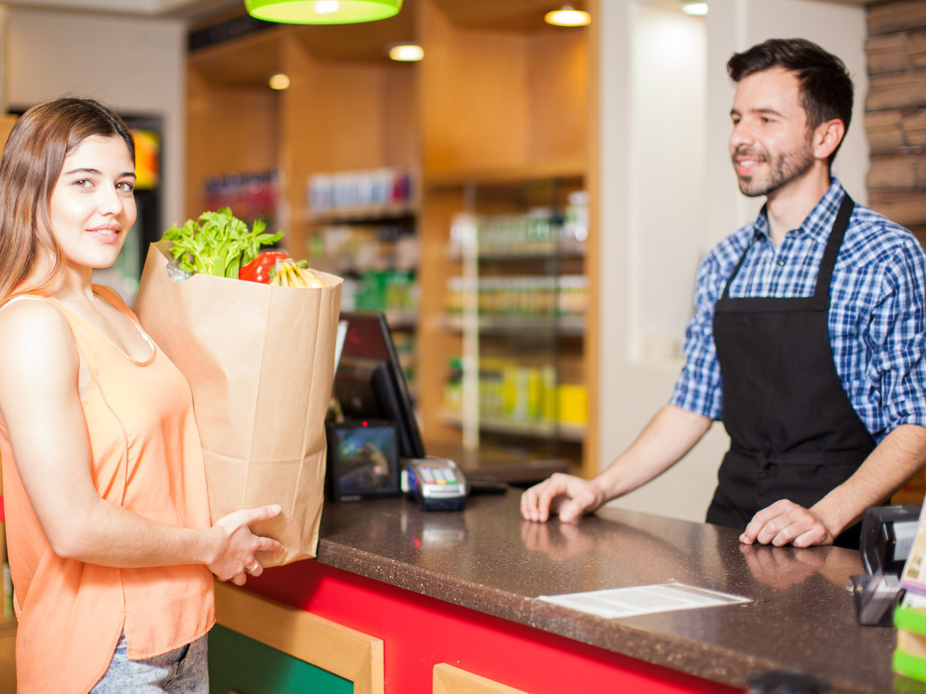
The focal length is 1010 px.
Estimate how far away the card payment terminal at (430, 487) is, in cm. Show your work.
Edge pixels: (400, 484), (468, 484)
Actual size ~ 15.9 cm
Apparent size = 468 - 400 = 68 px
Depth = focal length * actual size / apparent size = 1010 * 15.9 / 68 = 236.2 cm
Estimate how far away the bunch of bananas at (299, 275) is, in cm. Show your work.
Edge pixels: (270, 278), (324, 285)
Actual size ~ 9.8 cm
Apparent size = sqrt((324 - 270)**2 + (285 - 278)**2) = 54 px
Depth = focal length * actual size / apparent size = 1010 * 9.8 / 54 = 183.3 cm
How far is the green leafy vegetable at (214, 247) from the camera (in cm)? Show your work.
Edge pixels: (162, 237), (283, 237)
Actual size ~ 22.3 cm
Apparent size = 283 - 162 = 121 px
Depth = focal length * actual size / apparent size = 1010 * 22.3 / 121 = 186.1 cm
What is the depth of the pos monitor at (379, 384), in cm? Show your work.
Edge pixels: (360, 312), (406, 458)
Actual size ~ 40.1 cm
Apparent size = sqrt((406 - 360)**2 + (458 - 312)**2) = 153 px
Depth = focal length * actual size / apparent size = 1010 * 40.1 / 153 = 264.7 cm
